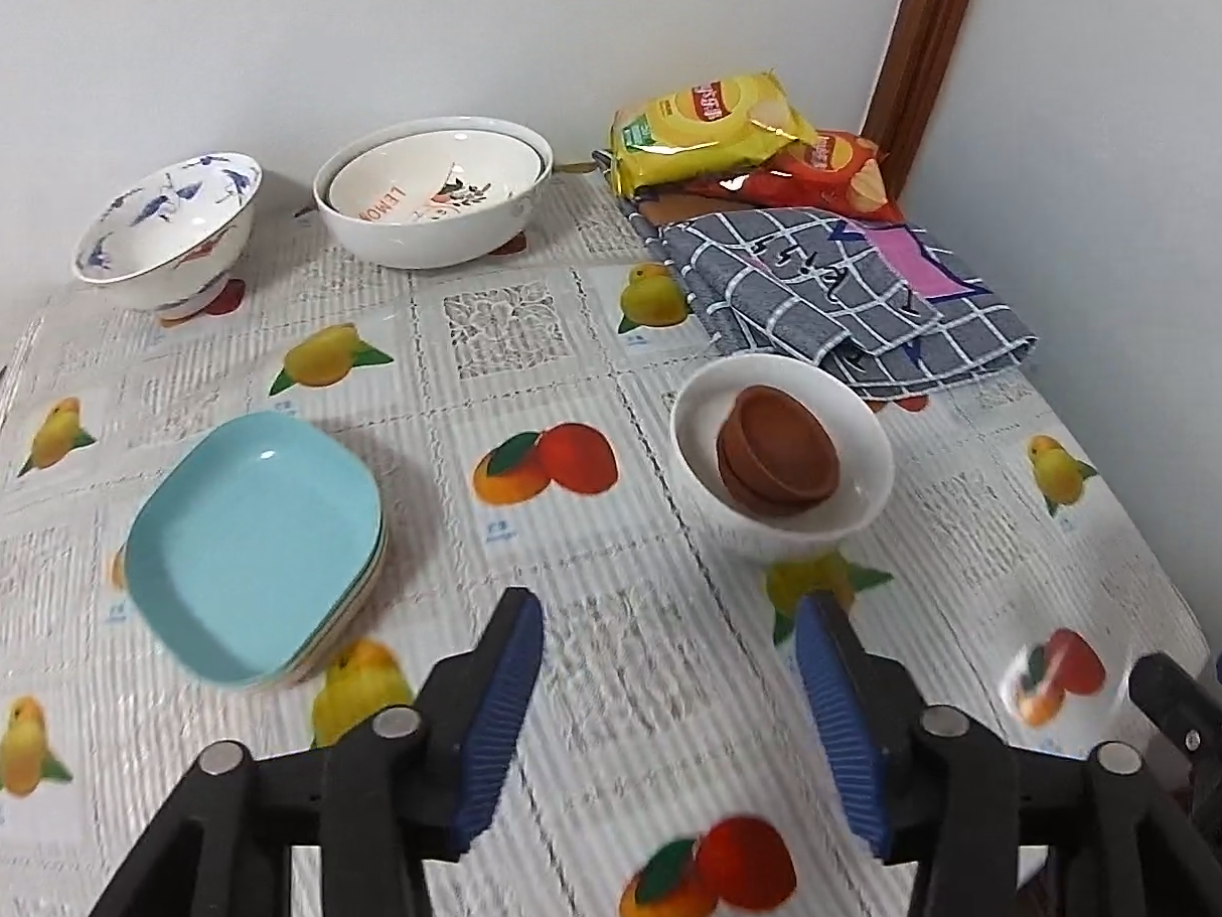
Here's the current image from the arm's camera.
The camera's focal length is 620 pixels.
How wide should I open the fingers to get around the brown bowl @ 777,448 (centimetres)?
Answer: 7.0
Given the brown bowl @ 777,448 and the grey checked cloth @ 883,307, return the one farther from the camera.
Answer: grey checked cloth
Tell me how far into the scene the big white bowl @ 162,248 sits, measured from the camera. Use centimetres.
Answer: 39.0
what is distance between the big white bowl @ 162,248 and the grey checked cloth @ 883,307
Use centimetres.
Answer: 62.2
